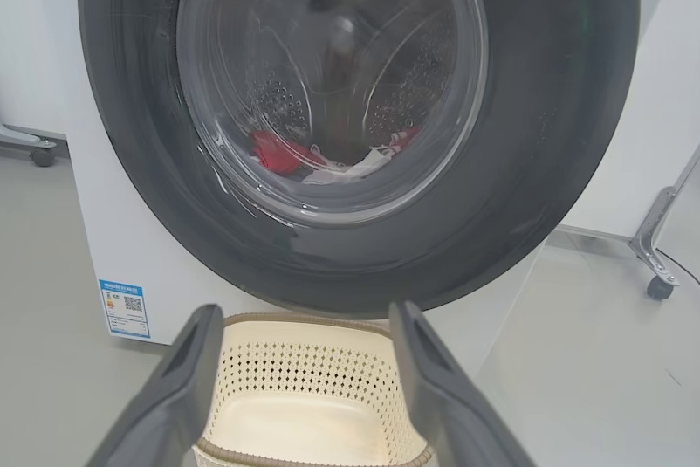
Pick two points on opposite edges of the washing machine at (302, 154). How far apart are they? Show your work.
Actual span ≈ 55.2 cm
Opposite edges: (71, 154), (602, 154)
Span in pixels = 602 - 71 = 531 px
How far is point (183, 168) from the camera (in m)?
0.492
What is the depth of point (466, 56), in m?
0.411
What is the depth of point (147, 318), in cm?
65.8
